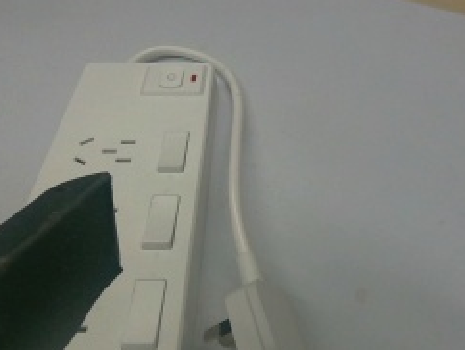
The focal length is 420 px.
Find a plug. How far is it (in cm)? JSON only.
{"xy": [258, 331], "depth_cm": 16.0}
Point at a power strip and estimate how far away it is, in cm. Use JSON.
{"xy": [135, 127], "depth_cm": 24.0}
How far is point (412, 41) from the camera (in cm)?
33.3
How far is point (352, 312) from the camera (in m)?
0.199
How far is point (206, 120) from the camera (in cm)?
24.5
